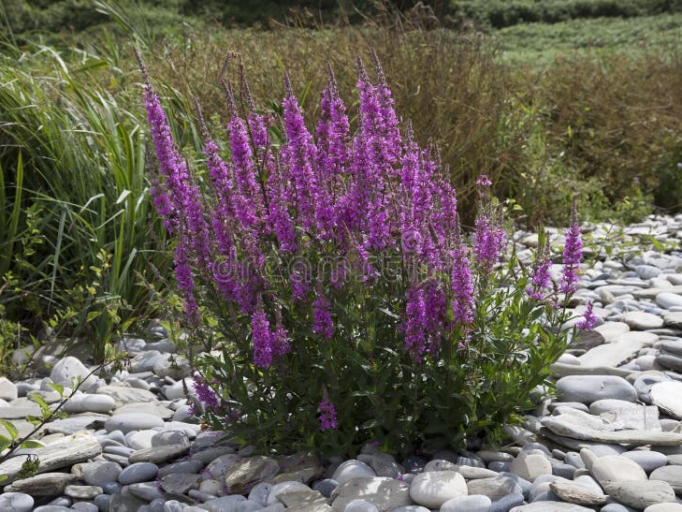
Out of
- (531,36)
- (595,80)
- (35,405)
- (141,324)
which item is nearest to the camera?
(35,405)

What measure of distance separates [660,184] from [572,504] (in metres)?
6.56

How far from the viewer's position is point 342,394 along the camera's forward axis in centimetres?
282

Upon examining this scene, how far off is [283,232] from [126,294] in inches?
87.5

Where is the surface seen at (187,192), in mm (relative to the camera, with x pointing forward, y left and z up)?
(2752, 566, 235)

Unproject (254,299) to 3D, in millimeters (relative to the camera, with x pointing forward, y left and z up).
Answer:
(2746, 317, -162)

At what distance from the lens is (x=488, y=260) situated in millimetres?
2825

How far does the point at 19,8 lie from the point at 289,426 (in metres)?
22.2

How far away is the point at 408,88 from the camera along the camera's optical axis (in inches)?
242

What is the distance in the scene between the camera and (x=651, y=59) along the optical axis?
1048 centimetres

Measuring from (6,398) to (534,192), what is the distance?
486cm

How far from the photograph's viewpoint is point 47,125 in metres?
4.65

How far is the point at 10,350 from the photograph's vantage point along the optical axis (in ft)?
13.7

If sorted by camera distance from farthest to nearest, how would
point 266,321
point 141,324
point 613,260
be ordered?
point 613,260
point 141,324
point 266,321

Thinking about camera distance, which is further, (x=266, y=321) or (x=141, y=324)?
(x=141, y=324)

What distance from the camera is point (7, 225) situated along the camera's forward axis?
4.62m

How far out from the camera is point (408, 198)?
8.80 ft

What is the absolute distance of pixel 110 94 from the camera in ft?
18.8

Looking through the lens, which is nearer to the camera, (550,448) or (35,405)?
(550,448)

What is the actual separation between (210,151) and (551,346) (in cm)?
144

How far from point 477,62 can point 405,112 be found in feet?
4.88

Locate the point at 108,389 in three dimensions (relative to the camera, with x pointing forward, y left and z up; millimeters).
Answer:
(3835, 1191, -687)

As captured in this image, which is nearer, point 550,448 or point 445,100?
point 550,448
